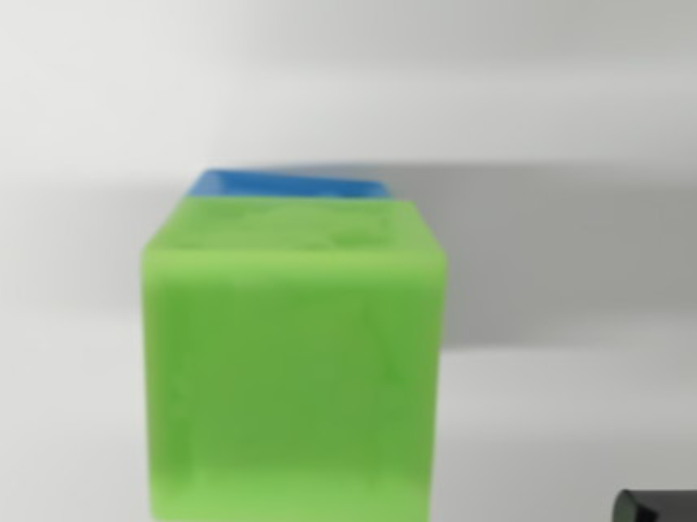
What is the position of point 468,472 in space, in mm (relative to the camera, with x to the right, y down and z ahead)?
(39, 69, 270)

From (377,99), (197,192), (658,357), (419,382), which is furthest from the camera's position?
(658,357)

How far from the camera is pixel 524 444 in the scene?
0.27 meters

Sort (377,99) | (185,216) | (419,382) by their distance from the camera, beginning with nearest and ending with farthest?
1. (419,382)
2. (185,216)
3. (377,99)

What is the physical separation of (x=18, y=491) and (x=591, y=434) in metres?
0.19

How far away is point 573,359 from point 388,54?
0.358ft

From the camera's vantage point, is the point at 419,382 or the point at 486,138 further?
the point at 486,138

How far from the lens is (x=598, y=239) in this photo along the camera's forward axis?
0.828 feet

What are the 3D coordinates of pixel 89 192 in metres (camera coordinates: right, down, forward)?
(-0.076, -0.020, 0.240)

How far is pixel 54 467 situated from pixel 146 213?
9.0 cm

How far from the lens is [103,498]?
266 millimetres

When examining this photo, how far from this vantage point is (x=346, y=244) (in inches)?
5.99

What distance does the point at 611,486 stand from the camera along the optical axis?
27.4 cm

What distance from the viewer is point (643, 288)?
257 mm

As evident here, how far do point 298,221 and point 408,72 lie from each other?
83mm

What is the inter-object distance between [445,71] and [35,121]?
11.7cm

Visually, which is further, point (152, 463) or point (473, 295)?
point (473, 295)

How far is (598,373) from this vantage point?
263mm

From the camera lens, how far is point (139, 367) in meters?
0.26

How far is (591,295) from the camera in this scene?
0.26m

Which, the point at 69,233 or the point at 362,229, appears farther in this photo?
the point at 69,233

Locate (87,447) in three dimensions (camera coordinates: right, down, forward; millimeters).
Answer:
(-84, 60, 261)

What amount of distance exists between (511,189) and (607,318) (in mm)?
51
